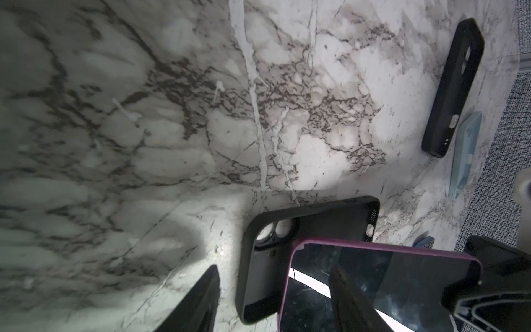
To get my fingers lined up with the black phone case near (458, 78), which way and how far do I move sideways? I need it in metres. 0.250 metres right or so.
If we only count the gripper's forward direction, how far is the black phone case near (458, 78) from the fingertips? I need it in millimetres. That'd be 207 millimetres.
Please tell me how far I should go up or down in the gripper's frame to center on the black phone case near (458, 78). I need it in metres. Move 0.079 metres up.
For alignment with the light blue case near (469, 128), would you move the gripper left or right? Right, judging by the image.
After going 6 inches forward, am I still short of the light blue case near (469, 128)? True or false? True
